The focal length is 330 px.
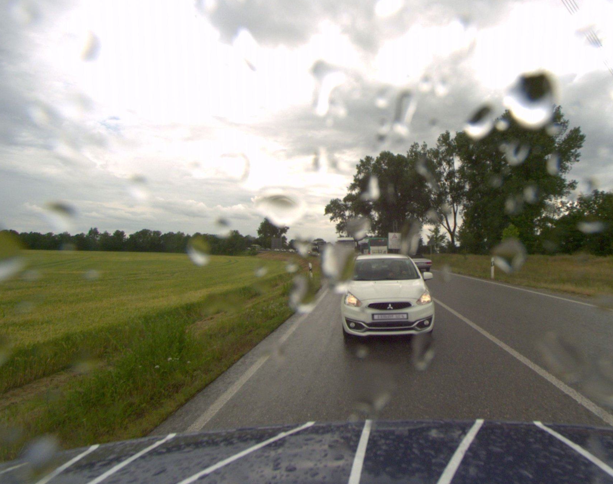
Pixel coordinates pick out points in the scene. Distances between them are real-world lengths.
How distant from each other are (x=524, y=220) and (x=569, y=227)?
878 centimetres

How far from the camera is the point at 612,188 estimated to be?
148 feet

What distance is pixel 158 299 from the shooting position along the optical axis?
16.1m

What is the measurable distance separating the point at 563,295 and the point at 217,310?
43.0 ft

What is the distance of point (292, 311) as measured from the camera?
9.41 metres

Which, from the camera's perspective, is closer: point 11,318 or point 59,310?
point 11,318

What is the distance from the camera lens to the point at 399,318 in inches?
215

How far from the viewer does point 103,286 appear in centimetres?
2319

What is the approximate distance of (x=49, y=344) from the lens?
8153mm

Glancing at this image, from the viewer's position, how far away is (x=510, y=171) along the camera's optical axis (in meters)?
55.2

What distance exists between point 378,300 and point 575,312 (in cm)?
580

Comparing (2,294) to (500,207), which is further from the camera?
(500,207)

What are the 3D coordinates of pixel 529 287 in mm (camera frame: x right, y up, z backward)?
(8864, -1799, -11499)

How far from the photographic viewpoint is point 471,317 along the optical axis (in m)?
7.32

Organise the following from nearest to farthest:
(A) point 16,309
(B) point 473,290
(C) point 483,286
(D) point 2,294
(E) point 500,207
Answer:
(B) point 473,290
(C) point 483,286
(A) point 16,309
(D) point 2,294
(E) point 500,207

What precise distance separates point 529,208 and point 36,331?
63.7 meters

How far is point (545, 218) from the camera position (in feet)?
167

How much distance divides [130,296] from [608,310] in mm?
19269

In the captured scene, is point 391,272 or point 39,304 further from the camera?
point 39,304

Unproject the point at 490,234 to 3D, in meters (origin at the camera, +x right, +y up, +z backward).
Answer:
(35.23, 1.55, -56.83)

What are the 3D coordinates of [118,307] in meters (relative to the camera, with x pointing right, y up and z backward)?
(-6.82, -2.54, -13.95)

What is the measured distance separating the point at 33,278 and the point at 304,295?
27508 mm

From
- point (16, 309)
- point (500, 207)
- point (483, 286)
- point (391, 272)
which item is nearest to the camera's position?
point (391, 272)
